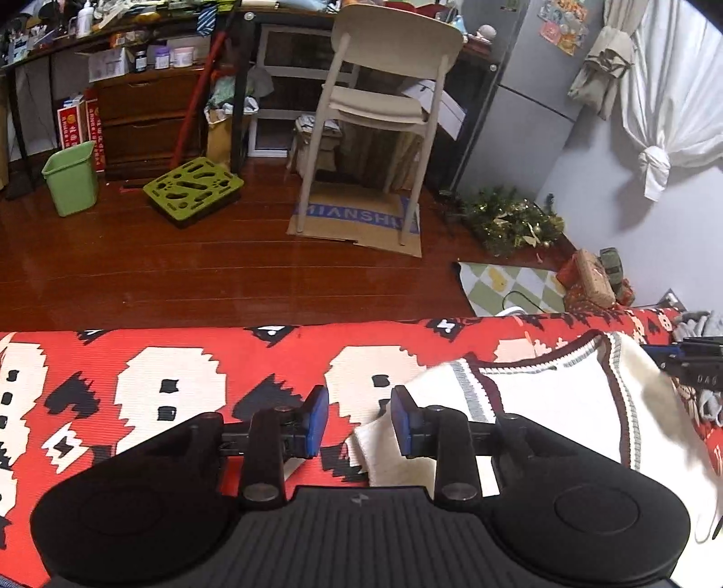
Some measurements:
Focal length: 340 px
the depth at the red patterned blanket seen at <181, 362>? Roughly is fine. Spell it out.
Seven inches
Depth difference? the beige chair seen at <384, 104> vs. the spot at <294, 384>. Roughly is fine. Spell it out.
Twenty-eight inches
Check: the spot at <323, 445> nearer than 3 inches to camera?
No
